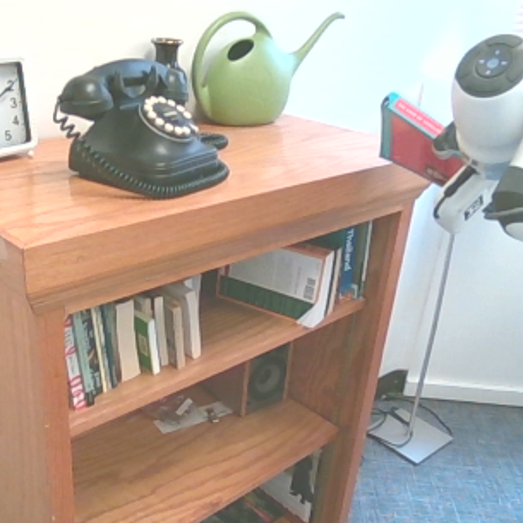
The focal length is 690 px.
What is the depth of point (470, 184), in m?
0.816
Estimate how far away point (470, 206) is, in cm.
84.5
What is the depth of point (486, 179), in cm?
81.2
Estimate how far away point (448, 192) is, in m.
0.809
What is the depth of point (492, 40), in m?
0.665
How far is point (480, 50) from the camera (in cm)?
66.8
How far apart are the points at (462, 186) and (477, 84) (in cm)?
17.6
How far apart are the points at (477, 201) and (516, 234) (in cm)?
17.9
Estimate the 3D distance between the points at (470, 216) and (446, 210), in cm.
5.1
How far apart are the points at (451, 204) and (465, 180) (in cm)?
3.2
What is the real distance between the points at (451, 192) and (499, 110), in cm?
15.2
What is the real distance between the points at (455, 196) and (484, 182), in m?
0.036
